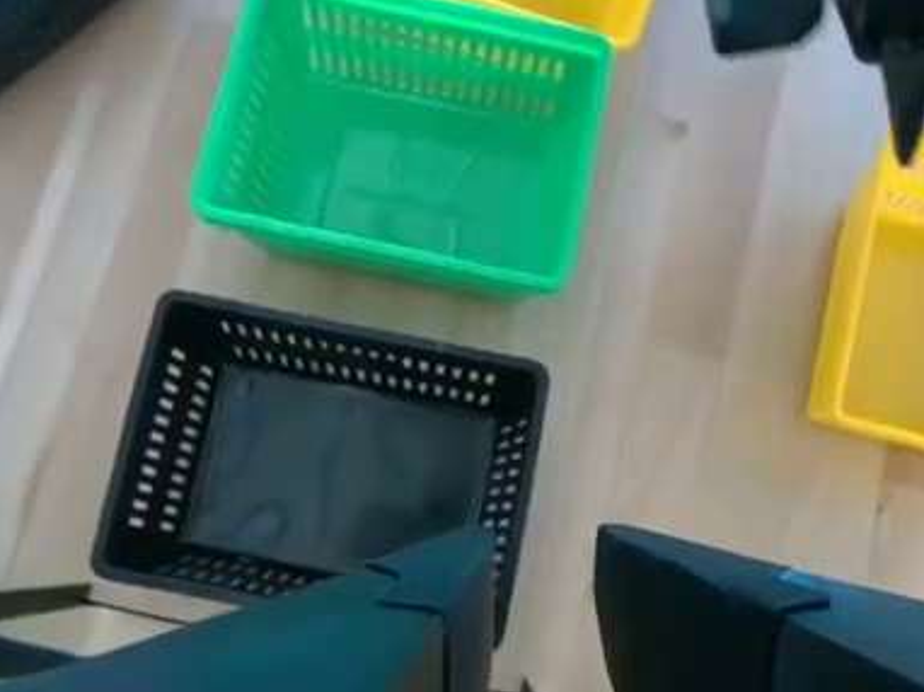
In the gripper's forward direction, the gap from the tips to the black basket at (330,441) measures 0.256 m.
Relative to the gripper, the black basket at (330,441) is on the left.
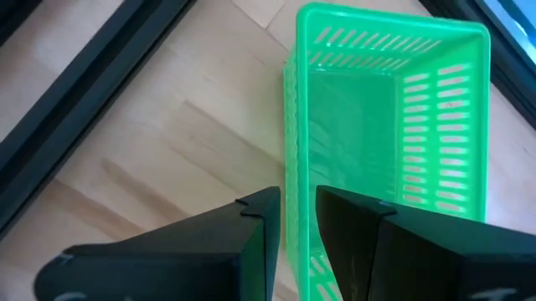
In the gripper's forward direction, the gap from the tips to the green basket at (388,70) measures 0.112 m.
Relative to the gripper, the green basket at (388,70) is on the right.
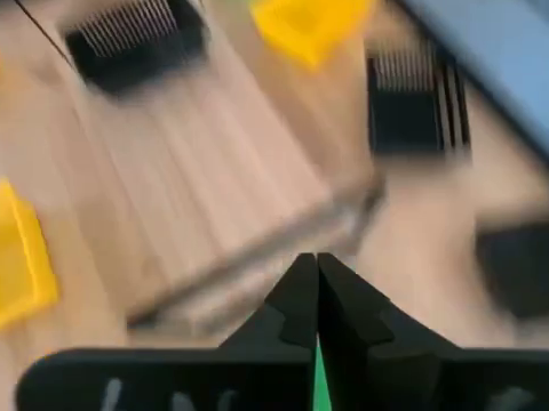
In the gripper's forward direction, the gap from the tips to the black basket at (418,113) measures 0.377 m.
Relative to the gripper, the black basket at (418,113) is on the right.
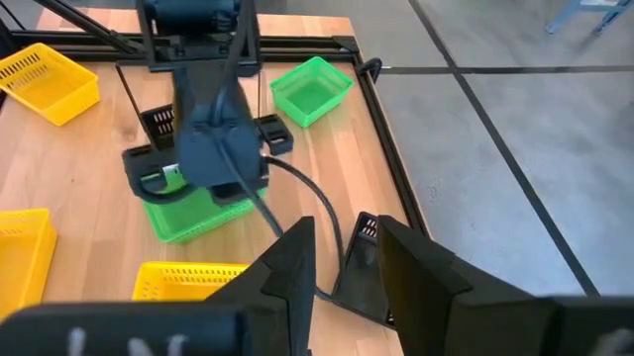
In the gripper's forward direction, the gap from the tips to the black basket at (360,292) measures 0.321 m.
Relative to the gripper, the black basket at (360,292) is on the right.
